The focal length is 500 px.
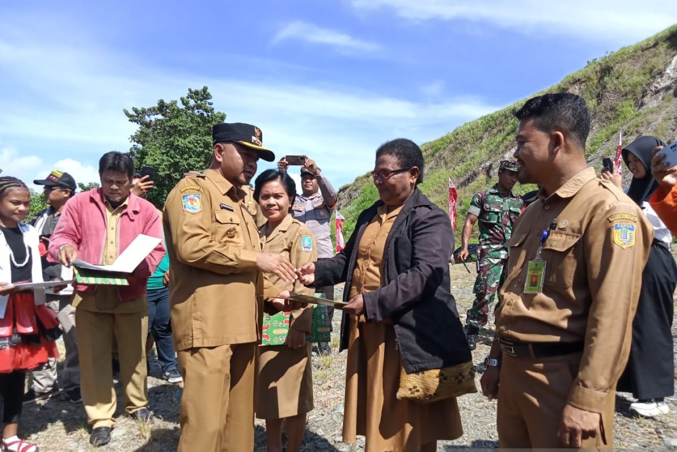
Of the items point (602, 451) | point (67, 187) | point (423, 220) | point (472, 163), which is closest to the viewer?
point (602, 451)

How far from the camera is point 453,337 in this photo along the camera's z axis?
276 cm

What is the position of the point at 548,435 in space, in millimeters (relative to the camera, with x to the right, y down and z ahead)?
(825, 825, 1976)

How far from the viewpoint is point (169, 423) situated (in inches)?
177

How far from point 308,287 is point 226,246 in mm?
798

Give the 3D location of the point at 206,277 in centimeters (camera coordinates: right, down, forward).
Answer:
(-77, 30, 294)

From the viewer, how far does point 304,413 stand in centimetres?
359

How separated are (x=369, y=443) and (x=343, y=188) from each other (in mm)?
36162

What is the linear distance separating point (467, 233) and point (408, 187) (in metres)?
3.97

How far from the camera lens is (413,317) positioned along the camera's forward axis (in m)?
2.73

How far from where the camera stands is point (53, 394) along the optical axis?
17.3 ft

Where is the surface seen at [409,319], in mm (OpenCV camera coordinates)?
(387, 507, 2723)

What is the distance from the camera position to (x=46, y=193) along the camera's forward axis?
5.77 meters

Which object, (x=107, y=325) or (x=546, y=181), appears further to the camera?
(x=107, y=325)

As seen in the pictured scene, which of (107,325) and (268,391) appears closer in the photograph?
(268,391)

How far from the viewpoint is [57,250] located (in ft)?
13.4

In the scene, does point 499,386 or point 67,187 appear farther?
point 67,187

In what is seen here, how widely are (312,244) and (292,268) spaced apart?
81cm

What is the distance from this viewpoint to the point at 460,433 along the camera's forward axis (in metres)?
2.85

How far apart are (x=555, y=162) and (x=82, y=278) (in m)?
3.30

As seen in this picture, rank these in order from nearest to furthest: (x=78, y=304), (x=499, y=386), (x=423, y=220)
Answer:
(x=499, y=386) < (x=423, y=220) < (x=78, y=304)

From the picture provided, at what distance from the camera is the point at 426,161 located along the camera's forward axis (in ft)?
107

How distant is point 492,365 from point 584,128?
3.88 feet
